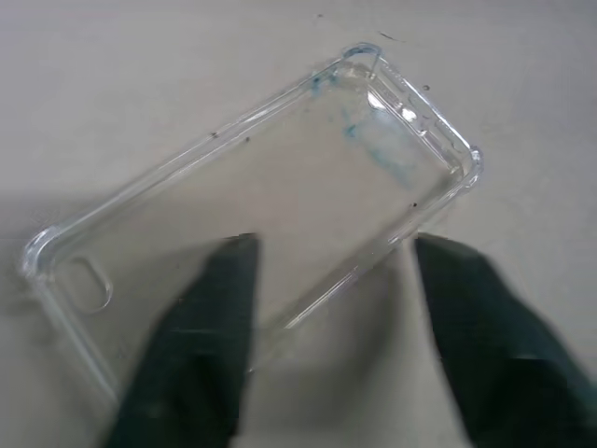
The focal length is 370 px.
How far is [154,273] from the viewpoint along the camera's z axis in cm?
9.6

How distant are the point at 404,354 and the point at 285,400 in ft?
0.106

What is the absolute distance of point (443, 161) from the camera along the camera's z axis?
120mm

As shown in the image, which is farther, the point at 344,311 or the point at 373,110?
the point at 373,110

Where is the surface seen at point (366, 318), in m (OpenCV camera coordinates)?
(0.018, 0.025, 0.098)

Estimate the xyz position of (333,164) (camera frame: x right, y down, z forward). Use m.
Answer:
(0.011, -0.019, 0.117)

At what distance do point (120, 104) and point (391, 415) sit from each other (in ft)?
0.381

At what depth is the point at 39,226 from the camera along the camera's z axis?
9.5 centimetres

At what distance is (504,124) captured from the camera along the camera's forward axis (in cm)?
12.5

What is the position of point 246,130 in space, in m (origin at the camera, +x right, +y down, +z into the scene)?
(-0.016, -0.030, 0.115)

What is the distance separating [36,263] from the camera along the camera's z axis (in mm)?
92

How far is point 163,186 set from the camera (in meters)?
0.106

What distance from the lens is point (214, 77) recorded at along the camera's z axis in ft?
0.389

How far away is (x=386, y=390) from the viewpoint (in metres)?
0.090

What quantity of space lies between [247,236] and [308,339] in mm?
32

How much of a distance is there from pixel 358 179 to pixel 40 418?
10.1cm

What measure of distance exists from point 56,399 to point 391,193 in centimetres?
10.2

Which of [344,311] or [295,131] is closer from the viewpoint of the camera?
[344,311]

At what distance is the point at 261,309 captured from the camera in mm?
96

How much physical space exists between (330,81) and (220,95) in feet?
0.123

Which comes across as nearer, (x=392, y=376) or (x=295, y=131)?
(x=392, y=376)
